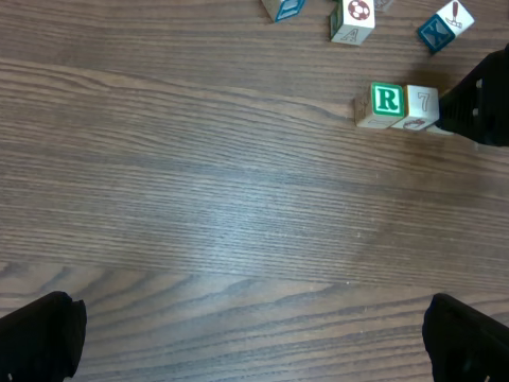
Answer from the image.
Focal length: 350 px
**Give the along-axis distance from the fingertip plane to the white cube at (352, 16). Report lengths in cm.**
~27.3 cm

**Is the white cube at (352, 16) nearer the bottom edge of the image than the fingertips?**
no

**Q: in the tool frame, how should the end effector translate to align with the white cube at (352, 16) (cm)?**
9.9 cm right, then 7.8 cm up

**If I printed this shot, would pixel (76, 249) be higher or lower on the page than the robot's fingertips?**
higher

